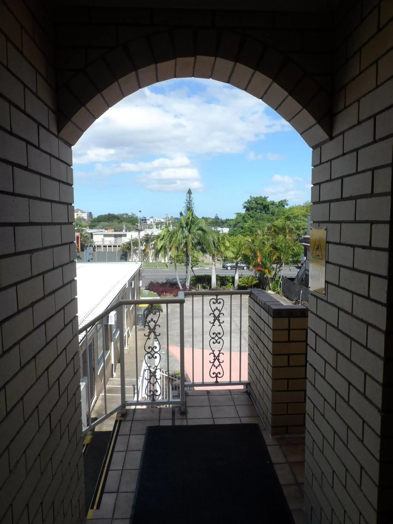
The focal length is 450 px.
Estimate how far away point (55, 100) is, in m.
2.289
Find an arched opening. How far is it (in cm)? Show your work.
Position in the image: (196, 63)
Edge pixels: (62, 78), (328, 93)
Size in pixels = √((328 − 62)² + (93 − 78)²) = 266 px
Physical size ≈ 140.7 cm
Depth = focal length × physical size / size in pixels = 450 × 140.7 / 266 = 238.0 cm
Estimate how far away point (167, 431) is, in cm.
341.4
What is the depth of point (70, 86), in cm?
231.4
